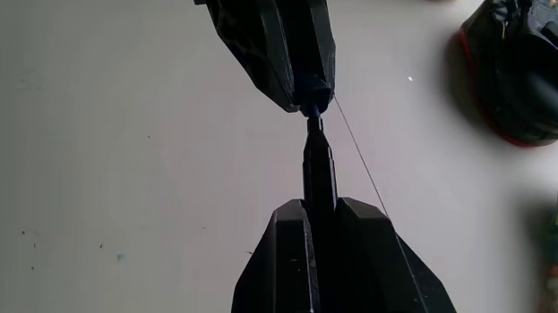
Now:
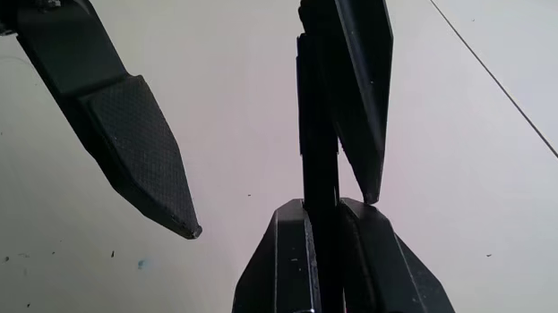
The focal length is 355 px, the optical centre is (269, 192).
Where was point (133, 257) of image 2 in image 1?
[117, 255]
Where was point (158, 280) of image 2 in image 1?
[130, 273]
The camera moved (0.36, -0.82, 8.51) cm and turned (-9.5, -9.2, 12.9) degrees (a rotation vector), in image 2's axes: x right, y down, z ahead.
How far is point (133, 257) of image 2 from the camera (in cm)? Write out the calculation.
In image 1: (117, 255)
Lens distortion: small
With the camera's turn undone = (117, 255) rotated by (9.5, 9.2, -12.9) degrees = (193, 218)
Disparity in x = 193 - 133 = 60 px
Pixels from centre = 193 - 269 = -76 px
Depth = (focal length * move right - pixels from centre * move ahead) / disparity = (355 * 0.36 - (-76) * 8.51) / 60 = (127.8 - (-646.76)) / 60 = 774.56 / 60 = 12.9 cm
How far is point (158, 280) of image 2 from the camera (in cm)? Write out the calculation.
In image 1: (130, 273)
Lens distortion: small
With the camera's turn undone = (130, 273) rotated by (9.5, 9.2, -12.9) degrees = (208, 232)
Disparity in x = 208 - 158 = 50 px
Pixels from centre = 208 - 269 = -61 px
Depth = (focal length * move right - pixels from centre * move ahead) / disparity = (355 * 0.36 - (-61) * 8.51) / 50 = (127.8 - (-519.11)) / 50 = 646.91 / 50 = 12.9 cm
